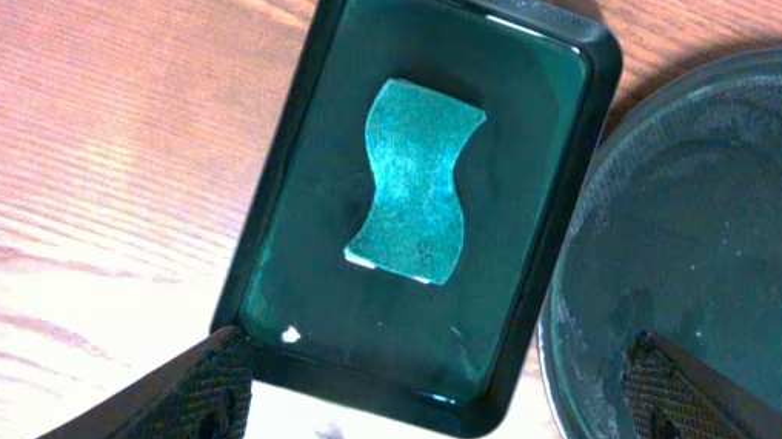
**How far to the side of the end effector does the round tray seen at (758, 241) lie? Give it in inches. Round it. Count left as positive.**
-9

**How far to go forward till I'm level with the round tray seen at (758, 241)? Give it in inches. Round it.**
9

